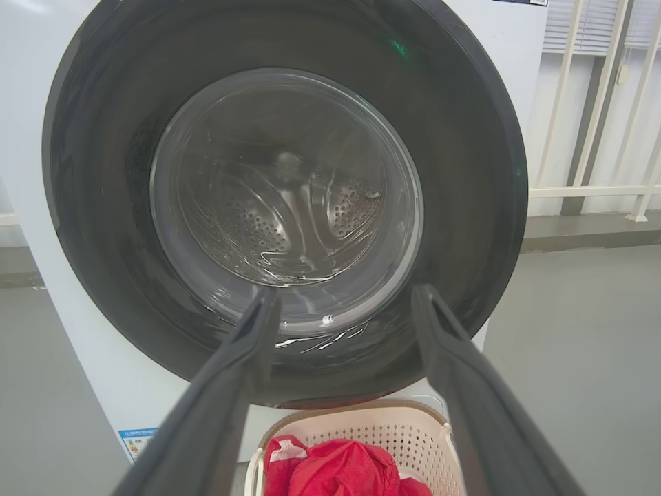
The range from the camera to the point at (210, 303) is forty-three centimetres.
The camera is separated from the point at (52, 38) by thirty centimetres.
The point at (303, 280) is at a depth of forty-seven centimetres.
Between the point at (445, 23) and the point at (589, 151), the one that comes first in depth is the point at (445, 23).
